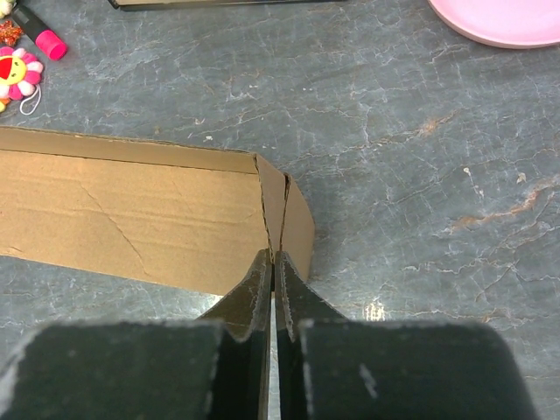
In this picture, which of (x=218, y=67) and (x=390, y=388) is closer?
(x=390, y=388)

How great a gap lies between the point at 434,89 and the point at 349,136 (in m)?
0.10

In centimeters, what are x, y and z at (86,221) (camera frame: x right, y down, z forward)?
(-10.2, 0.6, 17.9)

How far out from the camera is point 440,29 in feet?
1.17

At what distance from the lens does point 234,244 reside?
0.536ft

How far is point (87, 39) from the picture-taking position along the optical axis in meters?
0.44

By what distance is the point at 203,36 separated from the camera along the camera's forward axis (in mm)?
407

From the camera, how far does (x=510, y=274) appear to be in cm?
30.2

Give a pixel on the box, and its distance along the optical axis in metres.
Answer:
[130, 210], 0.176 metres

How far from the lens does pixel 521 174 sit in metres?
0.32

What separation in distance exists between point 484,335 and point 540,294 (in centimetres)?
34.1

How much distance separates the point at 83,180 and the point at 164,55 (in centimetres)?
28.6

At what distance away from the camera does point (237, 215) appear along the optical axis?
0.17m

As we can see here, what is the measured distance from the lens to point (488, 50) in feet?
1.13

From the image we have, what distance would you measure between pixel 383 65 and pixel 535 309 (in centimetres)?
27.3

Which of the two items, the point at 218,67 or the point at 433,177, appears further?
the point at 218,67

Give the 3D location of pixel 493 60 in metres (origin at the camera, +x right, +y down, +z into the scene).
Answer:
(0.218, -0.152, 0.342)

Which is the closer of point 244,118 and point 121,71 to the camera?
point 244,118
